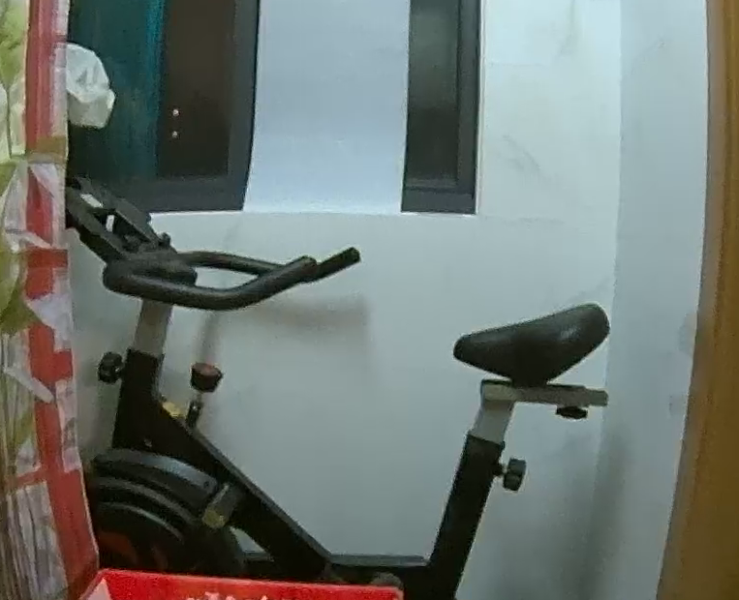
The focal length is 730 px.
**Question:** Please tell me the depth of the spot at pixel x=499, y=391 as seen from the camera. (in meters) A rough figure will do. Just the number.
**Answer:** 1.09

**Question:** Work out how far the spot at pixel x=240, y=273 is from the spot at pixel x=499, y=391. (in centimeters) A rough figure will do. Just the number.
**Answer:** 55

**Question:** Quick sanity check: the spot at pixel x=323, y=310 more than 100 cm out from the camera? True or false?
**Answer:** True

